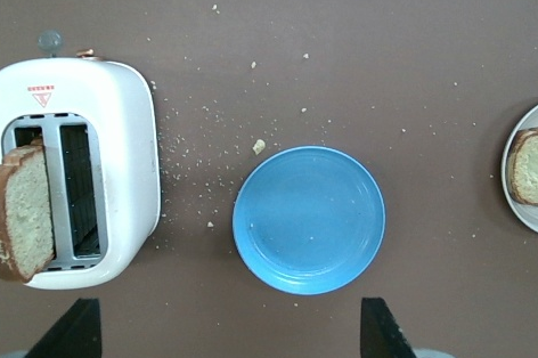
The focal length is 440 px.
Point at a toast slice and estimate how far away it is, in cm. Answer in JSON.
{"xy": [17, 224], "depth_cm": 35.5}
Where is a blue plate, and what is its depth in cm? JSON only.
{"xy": [310, 210], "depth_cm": 58.6}
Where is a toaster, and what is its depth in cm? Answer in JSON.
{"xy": [88, 104], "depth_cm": 40.1}
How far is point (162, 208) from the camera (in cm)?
58.1
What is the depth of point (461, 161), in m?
0.596
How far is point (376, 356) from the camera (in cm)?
12.6
